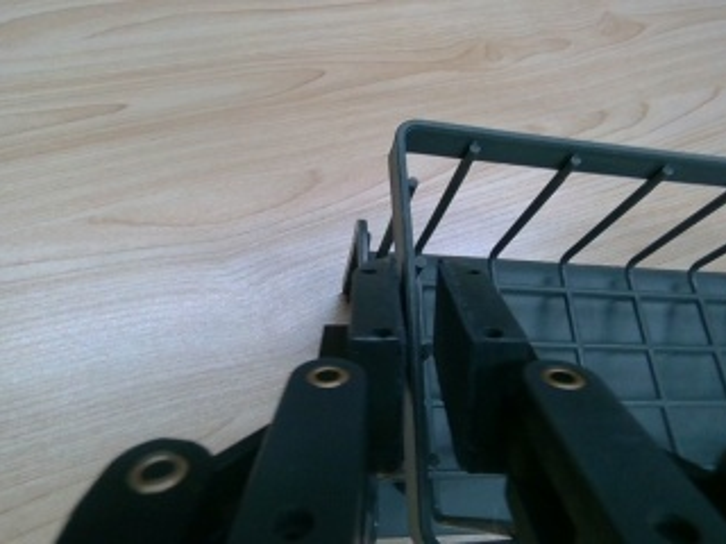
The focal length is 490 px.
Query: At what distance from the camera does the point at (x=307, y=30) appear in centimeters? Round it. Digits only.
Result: 27
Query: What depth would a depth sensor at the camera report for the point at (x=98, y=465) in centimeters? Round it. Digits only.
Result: 17
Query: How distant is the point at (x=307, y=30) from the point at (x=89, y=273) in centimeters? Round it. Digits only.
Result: 17
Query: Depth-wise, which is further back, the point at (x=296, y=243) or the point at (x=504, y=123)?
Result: point at (x=504, y=123)
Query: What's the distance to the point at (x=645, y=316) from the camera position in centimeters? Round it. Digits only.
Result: 19
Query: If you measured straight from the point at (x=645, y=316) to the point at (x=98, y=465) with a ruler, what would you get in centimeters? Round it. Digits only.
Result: 21
